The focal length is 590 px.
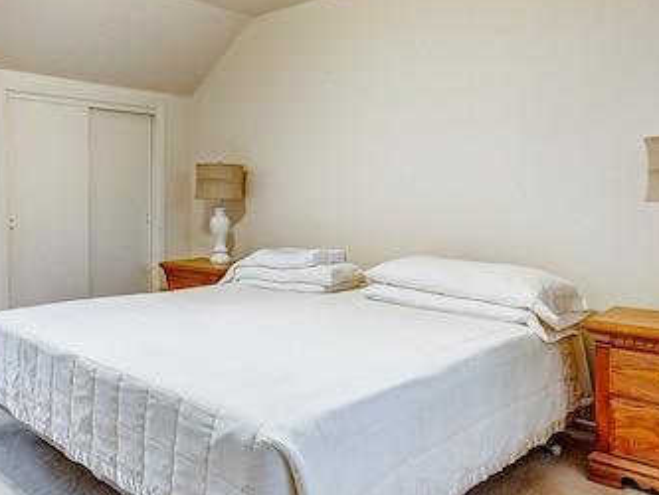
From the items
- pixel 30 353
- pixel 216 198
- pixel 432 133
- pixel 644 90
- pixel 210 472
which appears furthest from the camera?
pixel 216 198

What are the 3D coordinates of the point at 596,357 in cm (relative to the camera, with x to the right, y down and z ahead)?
(108, 44, 263)

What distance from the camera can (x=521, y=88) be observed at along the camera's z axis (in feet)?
10.6

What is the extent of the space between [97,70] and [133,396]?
3119mm

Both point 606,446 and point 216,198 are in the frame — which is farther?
point 216,198

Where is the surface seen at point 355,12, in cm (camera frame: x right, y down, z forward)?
(15, -154, 382)

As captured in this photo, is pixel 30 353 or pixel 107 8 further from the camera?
pixel 107 8

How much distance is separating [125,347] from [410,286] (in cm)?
146

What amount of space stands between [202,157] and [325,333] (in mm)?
2986

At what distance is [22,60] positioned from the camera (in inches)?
146

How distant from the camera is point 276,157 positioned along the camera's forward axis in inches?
172

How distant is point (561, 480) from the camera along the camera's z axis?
267cm

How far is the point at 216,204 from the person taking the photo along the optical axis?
484cm

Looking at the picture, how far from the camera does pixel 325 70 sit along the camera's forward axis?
4025 millimetres

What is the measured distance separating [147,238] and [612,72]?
11.5ft

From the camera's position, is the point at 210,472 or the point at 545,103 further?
the point at 545,103

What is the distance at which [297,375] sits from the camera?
1833 millimetres

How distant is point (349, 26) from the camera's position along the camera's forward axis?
3865 mm

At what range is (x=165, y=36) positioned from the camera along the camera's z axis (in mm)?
4143

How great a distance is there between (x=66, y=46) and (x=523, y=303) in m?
3.27

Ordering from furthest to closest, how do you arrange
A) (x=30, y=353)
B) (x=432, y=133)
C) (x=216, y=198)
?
(x=216, y=198) → (x=432, y=133) → (x=30, y=353)

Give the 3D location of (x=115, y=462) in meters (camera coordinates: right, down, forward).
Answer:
(-0.71, 0.70, 1.92)

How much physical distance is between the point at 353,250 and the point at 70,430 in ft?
7.43
